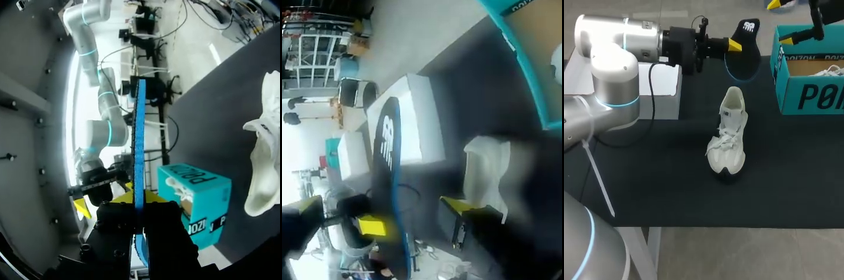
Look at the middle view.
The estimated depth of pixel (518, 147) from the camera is 339 mm.
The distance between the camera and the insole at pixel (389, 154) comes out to 160 mm.
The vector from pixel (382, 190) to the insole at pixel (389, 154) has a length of 46 mm.
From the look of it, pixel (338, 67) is 3056 mm from the camera.
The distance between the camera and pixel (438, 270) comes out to 1595 mm.
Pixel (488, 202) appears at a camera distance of 321 mm.
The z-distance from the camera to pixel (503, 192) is 368 mm.
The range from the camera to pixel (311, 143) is 3690 mm.
